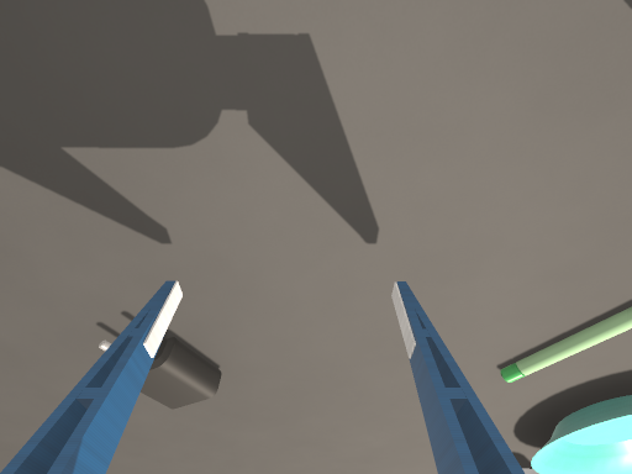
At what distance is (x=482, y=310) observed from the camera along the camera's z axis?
0.158 metres

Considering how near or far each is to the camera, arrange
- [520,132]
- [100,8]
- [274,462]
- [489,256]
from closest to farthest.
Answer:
[100,8] < [520,132] < [489,256] < [274,462]

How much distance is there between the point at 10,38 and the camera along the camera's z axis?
0.275 feet

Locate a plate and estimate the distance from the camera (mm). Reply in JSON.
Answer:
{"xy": [591, 443], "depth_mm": 265}

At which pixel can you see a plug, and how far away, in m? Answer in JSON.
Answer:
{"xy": [178, 375], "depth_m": 0.161}

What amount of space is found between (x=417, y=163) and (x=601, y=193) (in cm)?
7.6

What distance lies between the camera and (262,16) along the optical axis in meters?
0.081

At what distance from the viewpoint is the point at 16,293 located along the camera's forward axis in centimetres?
14.6

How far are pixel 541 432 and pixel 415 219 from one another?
0.898 ft

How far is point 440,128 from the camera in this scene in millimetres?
100

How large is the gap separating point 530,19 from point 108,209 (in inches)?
6.12

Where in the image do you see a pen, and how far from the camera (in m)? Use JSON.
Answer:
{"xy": [569, 346], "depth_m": 0.168}

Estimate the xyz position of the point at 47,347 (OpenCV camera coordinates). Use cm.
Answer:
(-15.8, 6.5, 17.3)

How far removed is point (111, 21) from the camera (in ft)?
0.268

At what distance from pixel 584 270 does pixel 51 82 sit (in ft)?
0.739

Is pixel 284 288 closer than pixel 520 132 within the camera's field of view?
No

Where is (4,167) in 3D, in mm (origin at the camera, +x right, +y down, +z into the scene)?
(-113, -25, 107)

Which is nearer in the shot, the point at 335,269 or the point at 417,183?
the point at 417,183

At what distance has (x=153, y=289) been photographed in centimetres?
14.5

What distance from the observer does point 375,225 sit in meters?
0.124
